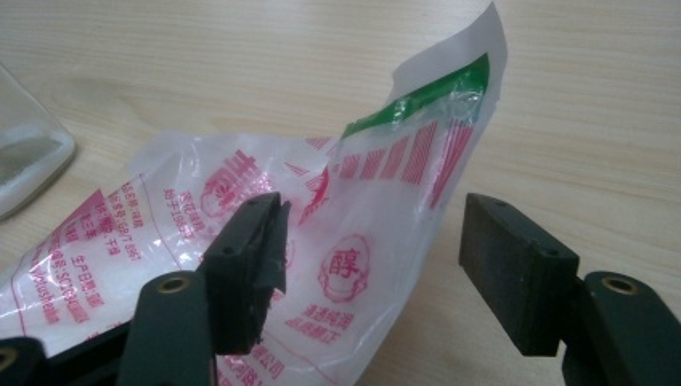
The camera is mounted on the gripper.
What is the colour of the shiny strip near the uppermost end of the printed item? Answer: The strip is green.
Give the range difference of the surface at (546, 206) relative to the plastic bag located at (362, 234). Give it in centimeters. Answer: 5.1 centimetres
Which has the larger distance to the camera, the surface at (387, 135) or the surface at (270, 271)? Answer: the surface at (387, 135)
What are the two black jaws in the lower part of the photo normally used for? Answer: Gripping and holding objects
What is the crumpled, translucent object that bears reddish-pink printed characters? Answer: It is a plastic bag.
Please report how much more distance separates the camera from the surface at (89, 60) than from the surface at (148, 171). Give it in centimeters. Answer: 16.7 centimetres
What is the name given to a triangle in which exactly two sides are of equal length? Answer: Such a triangle is called an isosceles triangle.
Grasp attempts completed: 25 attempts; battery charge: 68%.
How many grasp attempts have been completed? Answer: 25 attempts
